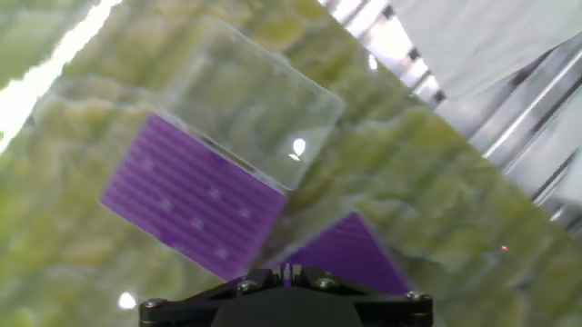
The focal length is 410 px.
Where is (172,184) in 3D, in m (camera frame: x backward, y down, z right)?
(-0.308, 0.019, -0.091)

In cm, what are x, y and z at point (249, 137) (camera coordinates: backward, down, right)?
(-35.1, -1.9, -3.7)

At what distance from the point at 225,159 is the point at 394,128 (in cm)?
14.5

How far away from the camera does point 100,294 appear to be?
0.36m

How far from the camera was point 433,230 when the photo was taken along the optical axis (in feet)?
1.15

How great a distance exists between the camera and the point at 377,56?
348mm

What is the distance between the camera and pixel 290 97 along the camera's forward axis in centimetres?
35.0

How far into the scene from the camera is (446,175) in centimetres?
35.0

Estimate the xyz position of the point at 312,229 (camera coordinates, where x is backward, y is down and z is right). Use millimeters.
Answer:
(-354, 60, 17)

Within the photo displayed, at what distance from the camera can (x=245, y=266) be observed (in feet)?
1.02

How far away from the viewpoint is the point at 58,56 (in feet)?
1.16

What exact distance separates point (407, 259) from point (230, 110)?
7.82 inches

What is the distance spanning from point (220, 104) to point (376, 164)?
0.470ft

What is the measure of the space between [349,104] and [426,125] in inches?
2.65

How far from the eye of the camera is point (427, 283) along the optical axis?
0.35 metres

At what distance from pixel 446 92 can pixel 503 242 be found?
0.14 m

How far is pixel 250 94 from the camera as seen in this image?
0.35m

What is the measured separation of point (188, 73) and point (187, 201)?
11.4 cm
